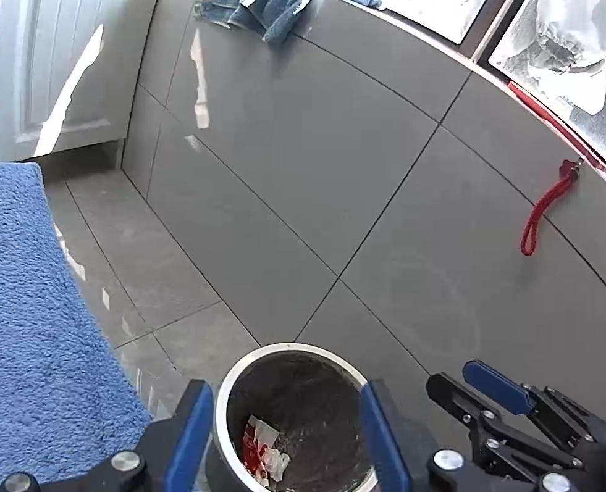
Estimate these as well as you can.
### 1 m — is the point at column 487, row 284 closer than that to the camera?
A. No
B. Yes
B. Yes

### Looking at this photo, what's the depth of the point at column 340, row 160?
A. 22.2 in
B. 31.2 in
A. 22.2 in

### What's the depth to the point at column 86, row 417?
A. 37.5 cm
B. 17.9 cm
B. 17.9 cm

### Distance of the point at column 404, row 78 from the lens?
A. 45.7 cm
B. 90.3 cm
A. 45.7 cm

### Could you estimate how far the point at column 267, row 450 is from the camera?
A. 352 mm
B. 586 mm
B. 586 mm

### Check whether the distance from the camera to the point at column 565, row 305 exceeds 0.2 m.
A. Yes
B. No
A. Yes

